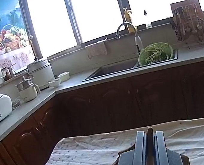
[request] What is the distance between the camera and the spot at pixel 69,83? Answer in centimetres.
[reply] 169.1 cm.
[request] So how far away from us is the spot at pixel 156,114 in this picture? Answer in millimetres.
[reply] 1371 mm.
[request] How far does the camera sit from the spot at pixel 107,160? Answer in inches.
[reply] 22.0 in.
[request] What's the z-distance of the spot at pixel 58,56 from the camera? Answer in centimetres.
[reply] 224.3 cm.
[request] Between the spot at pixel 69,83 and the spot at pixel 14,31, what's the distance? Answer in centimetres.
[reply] 118.7 cm.
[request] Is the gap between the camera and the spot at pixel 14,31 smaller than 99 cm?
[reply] No.
